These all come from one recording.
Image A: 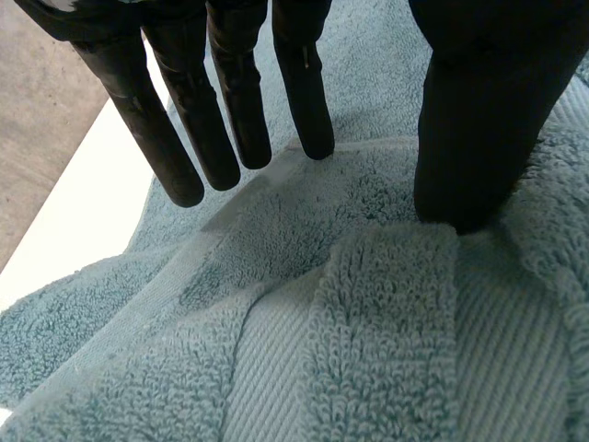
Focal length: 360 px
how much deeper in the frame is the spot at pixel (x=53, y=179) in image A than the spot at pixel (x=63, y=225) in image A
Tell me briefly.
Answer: 0.095 m farther.
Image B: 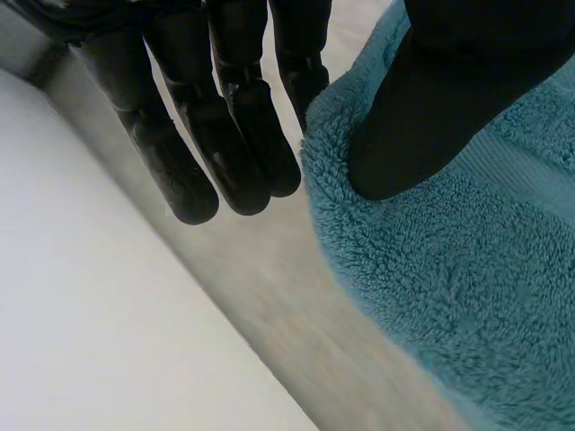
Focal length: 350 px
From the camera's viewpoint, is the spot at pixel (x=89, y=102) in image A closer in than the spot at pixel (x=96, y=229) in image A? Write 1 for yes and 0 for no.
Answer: 0
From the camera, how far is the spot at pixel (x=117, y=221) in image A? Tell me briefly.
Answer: Its depth is about 0.360 m.
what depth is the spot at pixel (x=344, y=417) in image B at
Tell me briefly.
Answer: 0.506 m from the camera.
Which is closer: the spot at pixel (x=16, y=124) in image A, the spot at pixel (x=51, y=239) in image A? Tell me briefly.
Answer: The spot at pixel (x=51, y=239) in image A sits closer.
